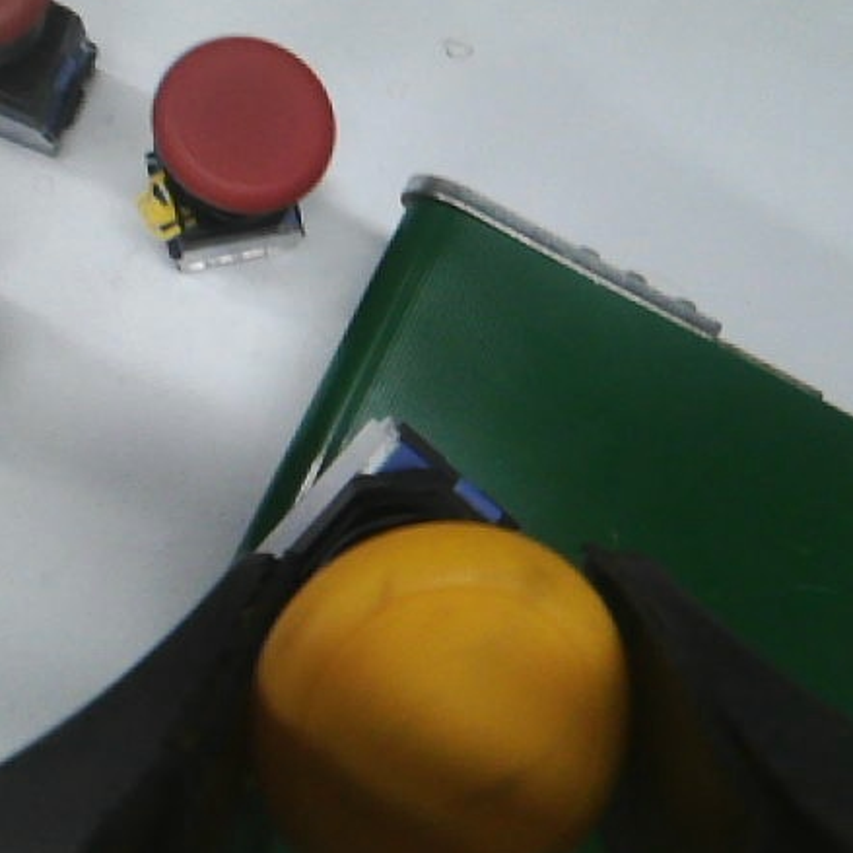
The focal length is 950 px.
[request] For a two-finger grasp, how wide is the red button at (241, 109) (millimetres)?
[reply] Around 38 mm.
